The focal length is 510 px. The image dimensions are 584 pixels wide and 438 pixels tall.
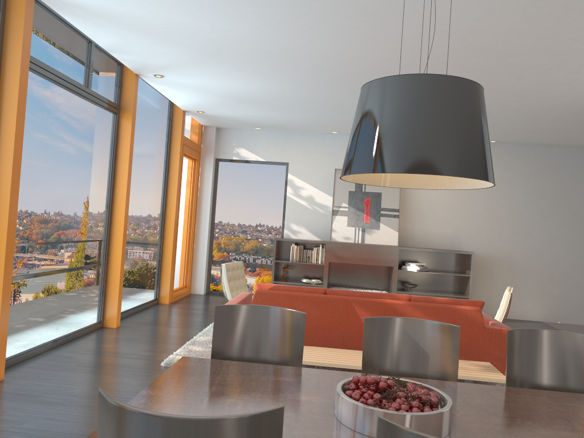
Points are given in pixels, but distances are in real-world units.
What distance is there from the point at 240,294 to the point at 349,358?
1.63m

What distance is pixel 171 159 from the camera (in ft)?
26.9

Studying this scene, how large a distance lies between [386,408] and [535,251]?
8.31m

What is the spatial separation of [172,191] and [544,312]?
6825 millimetres

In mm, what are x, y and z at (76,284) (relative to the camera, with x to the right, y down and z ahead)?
(-2367, 771, 5545)

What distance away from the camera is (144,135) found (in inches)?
283

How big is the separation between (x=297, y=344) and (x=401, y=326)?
551mm

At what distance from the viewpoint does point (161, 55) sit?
549 centimetres

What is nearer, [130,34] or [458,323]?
[458,323]

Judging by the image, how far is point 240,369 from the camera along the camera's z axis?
94.3 inches

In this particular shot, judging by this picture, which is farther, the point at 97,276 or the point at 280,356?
the point at 97,276

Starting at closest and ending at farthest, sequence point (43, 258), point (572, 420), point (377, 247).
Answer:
point (572, 420) < point (43, 258) < point (377, 247)

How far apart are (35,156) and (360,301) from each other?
10.6 ft

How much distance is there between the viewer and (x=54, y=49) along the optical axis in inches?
190

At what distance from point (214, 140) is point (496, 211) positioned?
5331 millimetres

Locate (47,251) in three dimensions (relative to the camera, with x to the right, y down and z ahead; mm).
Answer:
(-2391, 358, 4936)

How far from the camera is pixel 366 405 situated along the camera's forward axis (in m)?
1.75

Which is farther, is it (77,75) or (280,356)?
(77,75)

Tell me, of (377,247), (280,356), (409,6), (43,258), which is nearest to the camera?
(280,356)

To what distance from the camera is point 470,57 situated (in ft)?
16.0

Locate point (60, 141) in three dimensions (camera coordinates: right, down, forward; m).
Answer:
(-2.31, -0.73, 5.04)

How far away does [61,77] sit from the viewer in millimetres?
4925

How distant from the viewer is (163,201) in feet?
26.7
